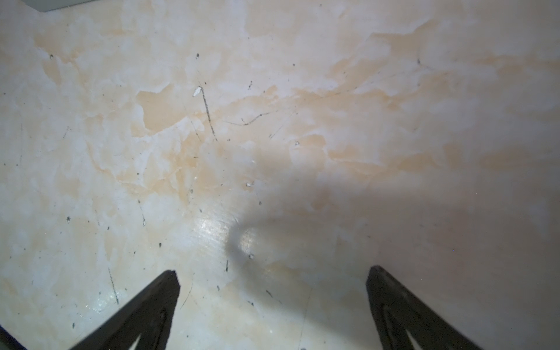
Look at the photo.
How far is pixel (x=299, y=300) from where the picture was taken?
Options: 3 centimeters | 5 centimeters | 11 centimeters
11 centimeters
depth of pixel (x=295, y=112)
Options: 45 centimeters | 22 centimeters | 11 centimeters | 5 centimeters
11 centimeters
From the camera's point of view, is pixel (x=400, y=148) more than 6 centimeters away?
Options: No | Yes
Yes
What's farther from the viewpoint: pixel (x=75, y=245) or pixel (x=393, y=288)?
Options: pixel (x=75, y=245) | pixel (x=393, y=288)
pixel (x=75, y=245)
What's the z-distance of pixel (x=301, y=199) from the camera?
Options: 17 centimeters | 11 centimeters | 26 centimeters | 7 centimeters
11 centimeters
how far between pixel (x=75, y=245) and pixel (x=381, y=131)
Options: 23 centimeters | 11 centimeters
23 centimeters
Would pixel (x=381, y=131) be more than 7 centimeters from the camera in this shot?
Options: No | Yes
Yes
